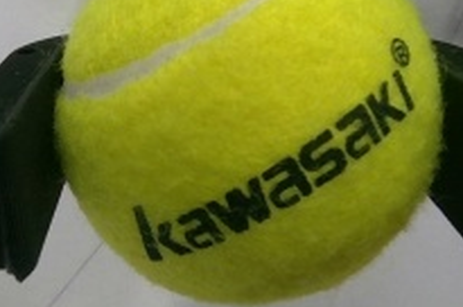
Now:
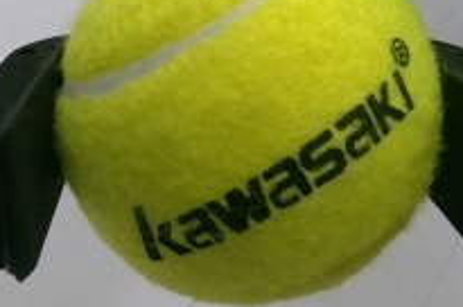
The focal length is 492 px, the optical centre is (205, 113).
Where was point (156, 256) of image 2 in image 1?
on the gripper
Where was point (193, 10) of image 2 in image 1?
moved
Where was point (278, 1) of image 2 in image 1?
moved
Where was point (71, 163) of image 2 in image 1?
on the gripper
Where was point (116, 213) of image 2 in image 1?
on the gripper
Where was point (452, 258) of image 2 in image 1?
hidden
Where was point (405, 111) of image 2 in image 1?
on the gripper
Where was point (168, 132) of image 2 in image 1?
moved
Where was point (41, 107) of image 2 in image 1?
on the gripper
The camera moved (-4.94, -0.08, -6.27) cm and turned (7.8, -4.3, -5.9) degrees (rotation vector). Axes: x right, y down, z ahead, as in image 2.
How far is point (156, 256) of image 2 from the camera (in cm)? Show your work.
Same point in image 1: it moves with the camera, so can't triangulate
Depth: about 6.5 cm
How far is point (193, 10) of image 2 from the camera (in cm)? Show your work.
Same point in image 1: it moved, so can't triangulate
Depth: about 5.8 cm
